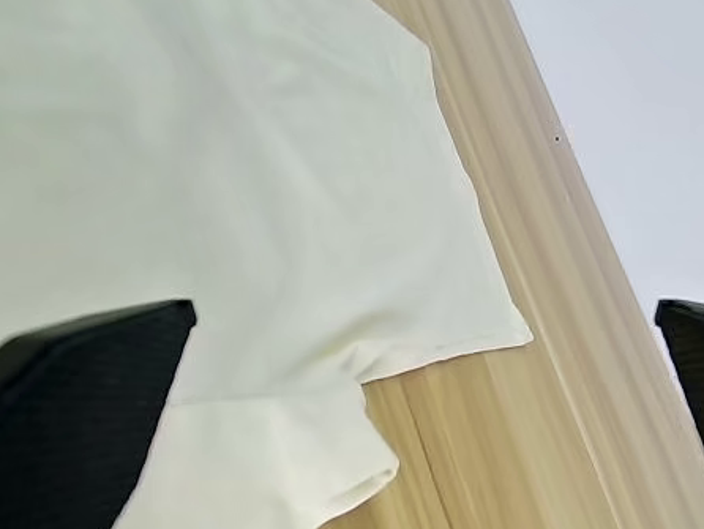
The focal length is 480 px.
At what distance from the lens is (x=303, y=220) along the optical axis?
0.250 metres

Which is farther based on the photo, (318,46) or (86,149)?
(318,46)

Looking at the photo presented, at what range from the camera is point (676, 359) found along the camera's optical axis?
0.085m

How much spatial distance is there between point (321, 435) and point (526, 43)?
0.670 metres

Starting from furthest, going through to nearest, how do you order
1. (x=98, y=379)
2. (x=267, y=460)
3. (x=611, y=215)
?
(x=611, y=215)
(x=267, y=460)
(x=98, y=379)

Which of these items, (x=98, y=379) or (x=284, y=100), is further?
(x=284, y=100)

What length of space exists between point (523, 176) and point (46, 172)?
0.452m

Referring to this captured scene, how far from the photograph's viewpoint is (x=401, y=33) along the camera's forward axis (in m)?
0.421

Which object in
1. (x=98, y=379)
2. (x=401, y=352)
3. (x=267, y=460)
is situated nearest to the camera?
(x=98, y=379)

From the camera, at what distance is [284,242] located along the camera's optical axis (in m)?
0.233

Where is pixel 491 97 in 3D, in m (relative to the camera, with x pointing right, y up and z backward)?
(0.156, 0.187, -0.532)

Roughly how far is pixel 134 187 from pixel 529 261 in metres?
0.348

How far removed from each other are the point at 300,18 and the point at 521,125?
1.088 feet

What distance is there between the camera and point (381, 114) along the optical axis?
1.158 feet

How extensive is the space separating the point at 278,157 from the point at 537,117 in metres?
0.459

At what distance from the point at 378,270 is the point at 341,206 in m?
0.043

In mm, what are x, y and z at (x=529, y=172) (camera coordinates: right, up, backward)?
(198, 102, -525)

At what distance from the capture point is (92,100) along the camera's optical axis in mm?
192

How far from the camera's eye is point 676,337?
0.085 m

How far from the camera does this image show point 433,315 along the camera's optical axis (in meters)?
0.289

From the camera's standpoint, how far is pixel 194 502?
5.96 inches

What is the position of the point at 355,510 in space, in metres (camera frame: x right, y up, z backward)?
(0.002, -0.099, -0.191)

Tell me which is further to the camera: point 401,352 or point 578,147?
point 578,147
